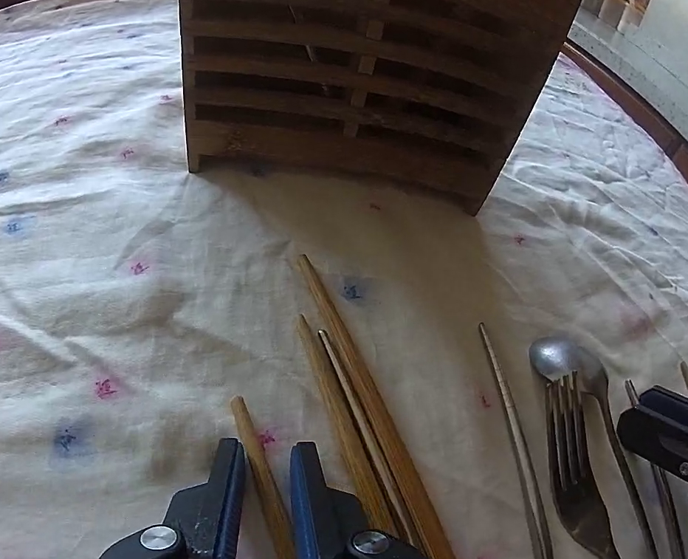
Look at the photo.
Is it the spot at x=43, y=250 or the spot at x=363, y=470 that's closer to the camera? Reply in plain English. It's the spot at x=363, y=470.
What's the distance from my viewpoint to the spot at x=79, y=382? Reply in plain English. Looks like 119 mm.
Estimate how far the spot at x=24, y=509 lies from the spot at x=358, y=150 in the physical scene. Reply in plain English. Somewhere around 183 mm.
